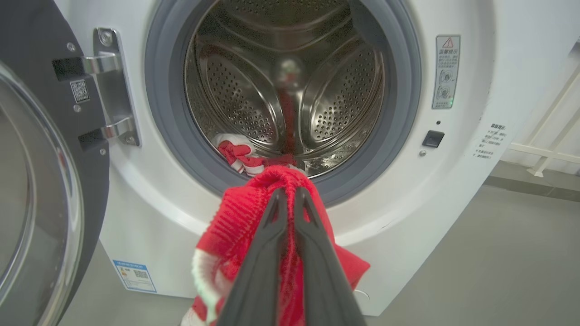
Question: Tell me the distance from the viewpoint to point (386, 170).
A) 144 mm
B) 1461 mm
C) 312 mm
D) 675 mm
Answer: C)

Question: From the camera's point of view, is point (116, 53) more than 100 mm away?
A) Yes
B) No
Answer: A)

Question: From where this photo was taken, how far away is point (259, 96)?
A) 983 mm
B) 592 mm
Answer: B)

Question: Checking: how far is point (178, 69) from point (389, 16)?
A) 234 mm
B) 503 mm
Answer: A)

